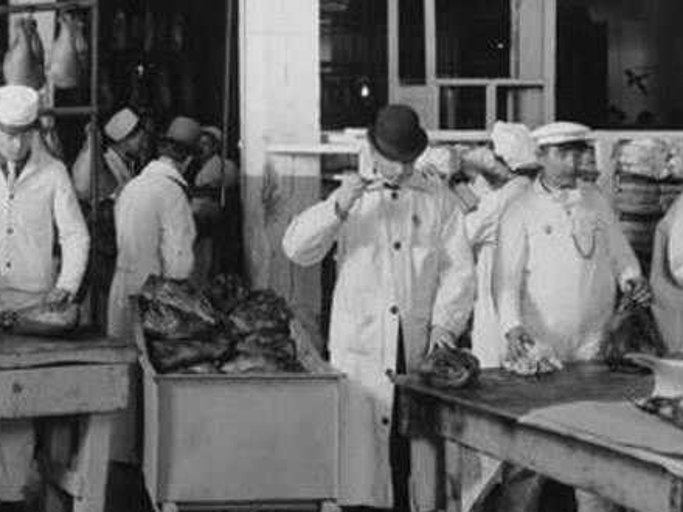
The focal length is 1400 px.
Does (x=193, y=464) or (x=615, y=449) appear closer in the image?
(x=615, y=449)

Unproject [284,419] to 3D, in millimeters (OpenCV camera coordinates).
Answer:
(-221, 637, 5410)

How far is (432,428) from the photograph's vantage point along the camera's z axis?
557 centimetres

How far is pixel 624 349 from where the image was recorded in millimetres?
6445

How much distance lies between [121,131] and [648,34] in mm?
11501

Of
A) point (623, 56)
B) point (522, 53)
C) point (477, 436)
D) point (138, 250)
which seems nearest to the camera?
point (477, 436)

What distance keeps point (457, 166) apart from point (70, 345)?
3.19 metres

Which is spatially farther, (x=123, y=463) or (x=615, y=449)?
(x=123, y=463)

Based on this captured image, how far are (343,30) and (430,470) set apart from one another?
469 inches

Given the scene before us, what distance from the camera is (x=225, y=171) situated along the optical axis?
735 centimetres

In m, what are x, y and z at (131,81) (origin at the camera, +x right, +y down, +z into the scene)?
(-1.63, -1.35, 10.81)

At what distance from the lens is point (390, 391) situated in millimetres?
5957

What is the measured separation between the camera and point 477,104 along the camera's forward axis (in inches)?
708

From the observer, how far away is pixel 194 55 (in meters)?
11.8

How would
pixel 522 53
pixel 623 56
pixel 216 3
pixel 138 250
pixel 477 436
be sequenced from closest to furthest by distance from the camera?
pixel 477 436
pixel 138 250
pixel 216 3
pixel 522 53
pixel 623 56

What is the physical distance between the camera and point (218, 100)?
1200 centimetres

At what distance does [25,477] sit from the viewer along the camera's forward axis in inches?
249

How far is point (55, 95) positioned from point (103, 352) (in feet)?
14.9

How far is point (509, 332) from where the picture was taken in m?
5.87

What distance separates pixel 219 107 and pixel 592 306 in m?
6.17

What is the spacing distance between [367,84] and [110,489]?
32.0 feet

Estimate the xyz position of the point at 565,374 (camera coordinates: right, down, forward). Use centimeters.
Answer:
(89, 48, 563)
